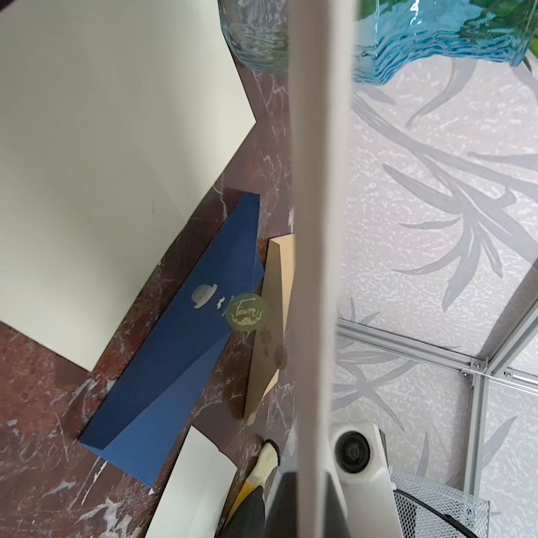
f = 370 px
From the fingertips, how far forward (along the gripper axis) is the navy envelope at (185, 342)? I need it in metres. About 0.144 m.
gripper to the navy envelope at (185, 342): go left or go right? Left.
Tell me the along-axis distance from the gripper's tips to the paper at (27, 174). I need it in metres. About 0.095 m.
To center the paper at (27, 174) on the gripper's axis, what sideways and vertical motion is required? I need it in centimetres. 11.6 cm left, then 5.5 cm up.
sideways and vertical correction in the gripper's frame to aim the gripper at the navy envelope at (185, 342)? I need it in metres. 0.082 m left, then 0.061 m down.
